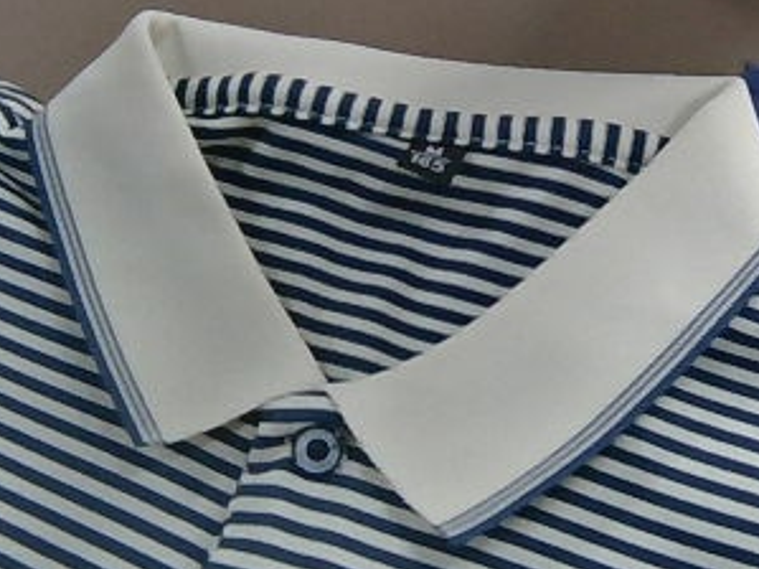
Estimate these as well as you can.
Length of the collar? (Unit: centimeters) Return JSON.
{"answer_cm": 16.0}
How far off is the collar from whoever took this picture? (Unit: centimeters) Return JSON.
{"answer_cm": 26.4}
